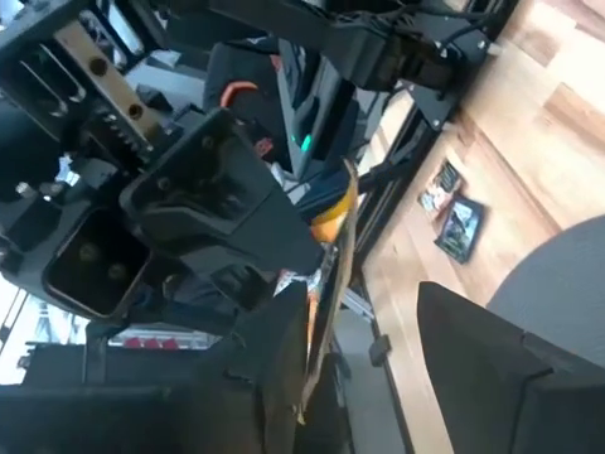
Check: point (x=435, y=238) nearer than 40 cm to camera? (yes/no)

no

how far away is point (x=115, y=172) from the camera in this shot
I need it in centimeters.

17.9

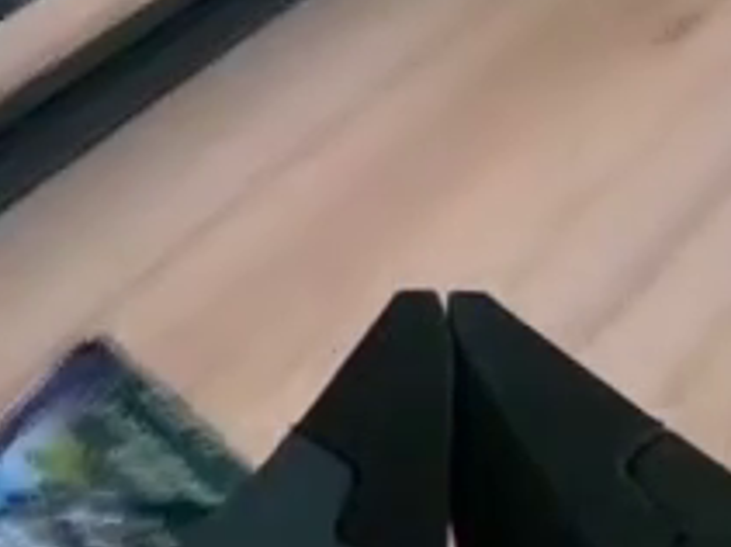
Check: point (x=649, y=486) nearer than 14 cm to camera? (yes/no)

yes

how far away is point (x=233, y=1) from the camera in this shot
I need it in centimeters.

30.1

